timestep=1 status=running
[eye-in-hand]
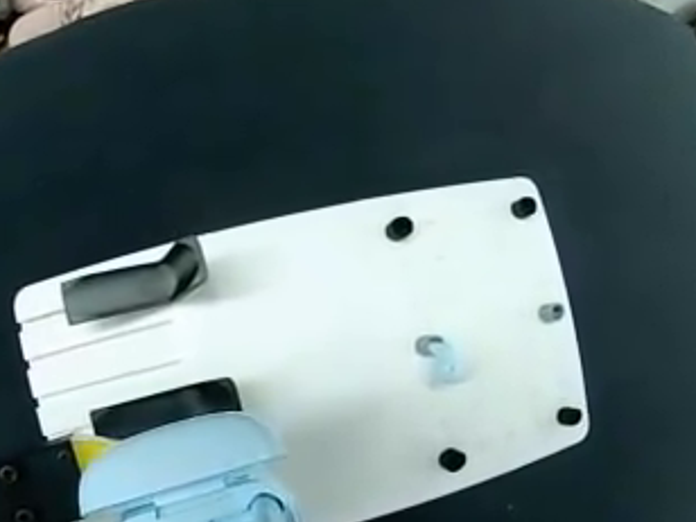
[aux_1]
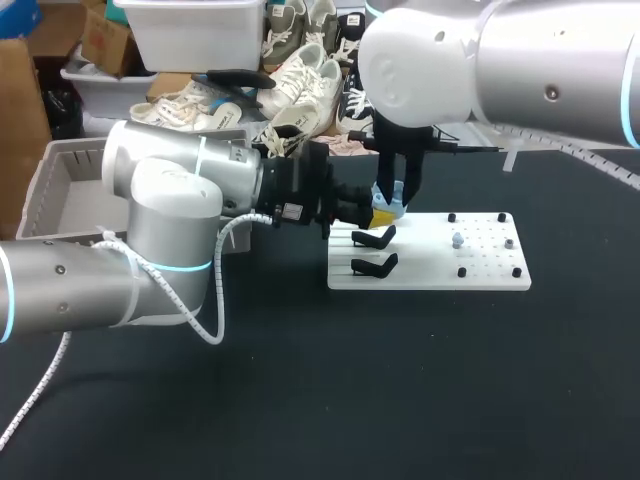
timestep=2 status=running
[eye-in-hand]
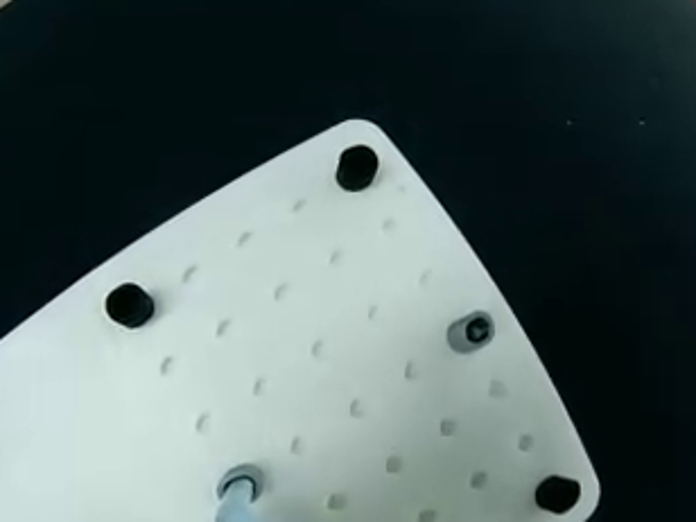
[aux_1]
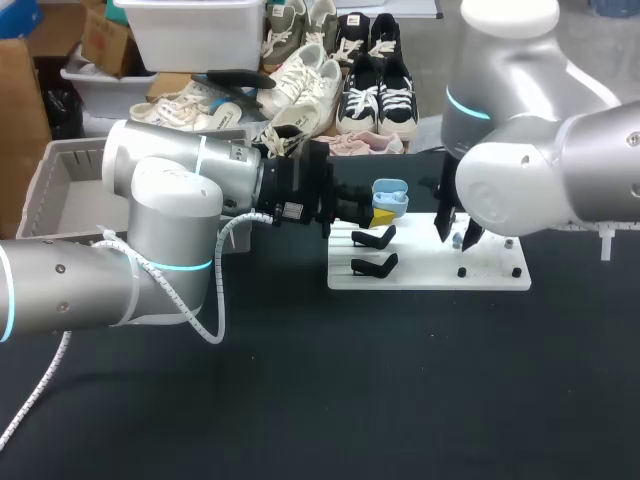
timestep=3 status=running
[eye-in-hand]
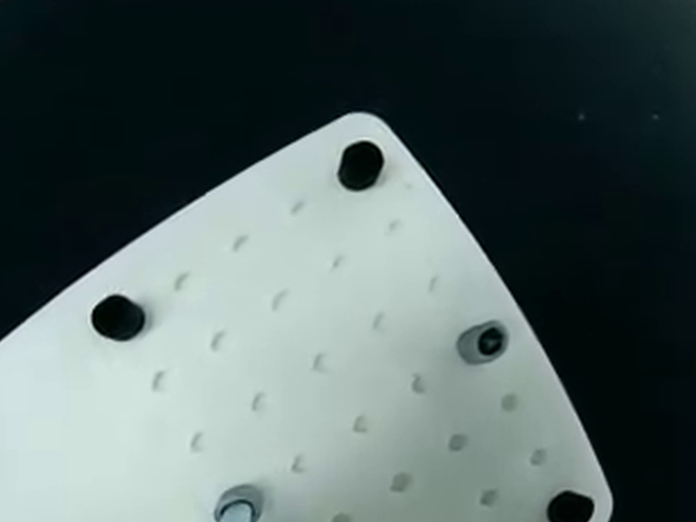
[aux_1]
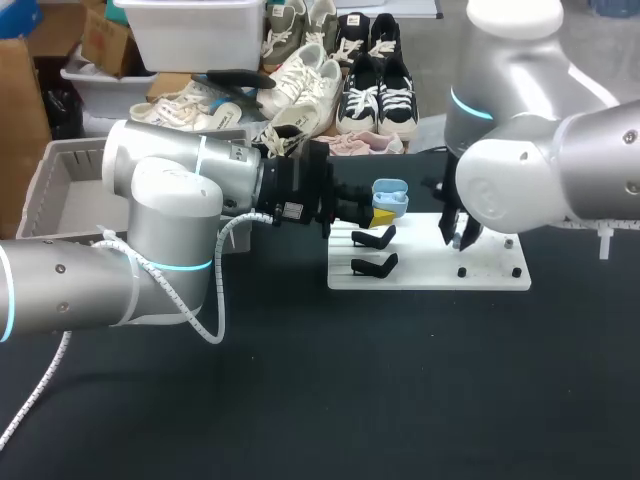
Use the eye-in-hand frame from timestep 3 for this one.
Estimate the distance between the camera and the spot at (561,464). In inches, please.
about 5.1 inches

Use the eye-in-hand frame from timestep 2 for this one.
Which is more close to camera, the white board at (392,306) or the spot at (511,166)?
the white board at (392,306)

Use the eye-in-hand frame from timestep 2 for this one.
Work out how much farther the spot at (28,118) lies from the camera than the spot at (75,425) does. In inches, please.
about 1.5 inches

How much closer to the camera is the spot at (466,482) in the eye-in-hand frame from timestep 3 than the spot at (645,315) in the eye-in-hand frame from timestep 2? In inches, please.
1.8 inches

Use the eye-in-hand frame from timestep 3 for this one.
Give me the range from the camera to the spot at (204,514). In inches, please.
about 4.3 inches

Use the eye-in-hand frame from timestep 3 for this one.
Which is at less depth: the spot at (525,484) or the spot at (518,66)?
the spot at (525,484)

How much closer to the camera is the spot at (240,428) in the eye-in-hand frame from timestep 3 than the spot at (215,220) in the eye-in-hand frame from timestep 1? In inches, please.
4.7 inches

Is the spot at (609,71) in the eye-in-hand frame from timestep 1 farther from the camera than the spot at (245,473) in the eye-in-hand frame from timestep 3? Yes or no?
yes

